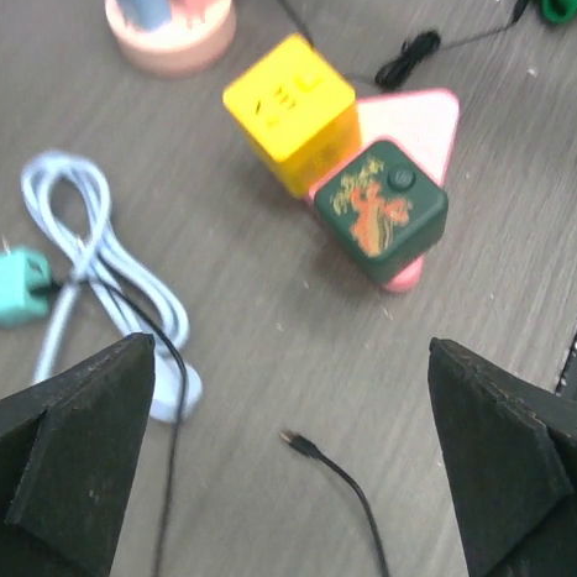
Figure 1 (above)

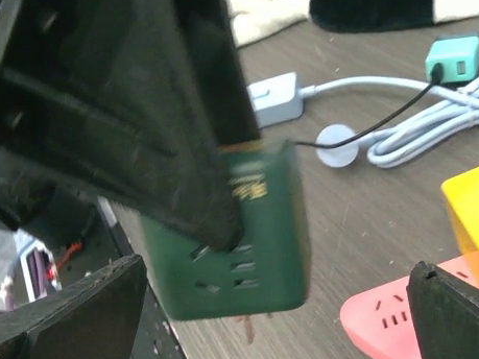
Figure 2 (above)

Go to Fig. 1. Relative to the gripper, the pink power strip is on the right.
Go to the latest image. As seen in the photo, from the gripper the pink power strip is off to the right.
